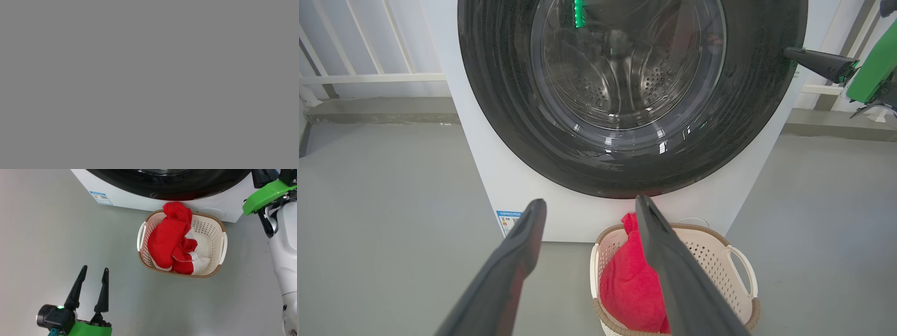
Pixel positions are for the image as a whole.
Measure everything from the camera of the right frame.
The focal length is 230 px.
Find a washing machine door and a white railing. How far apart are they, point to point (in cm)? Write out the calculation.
Washing machine door: at (494, 93), depth ≈ 32.7 cm
White railing: at (369, 78), depth ≈ 105.6 cm
Offset across the image ≈ 101.5 cm
Depth offset = 105.6 - 32.7 = 72.9 cm
Total distance = sqrt(offset across the image^2 + depth offset^2) = sqrt(101.5^2 + 72.9^2) = 125.0 cm
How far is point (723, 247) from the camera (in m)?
0.45
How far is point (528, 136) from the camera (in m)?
0.37
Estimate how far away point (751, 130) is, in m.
0.34
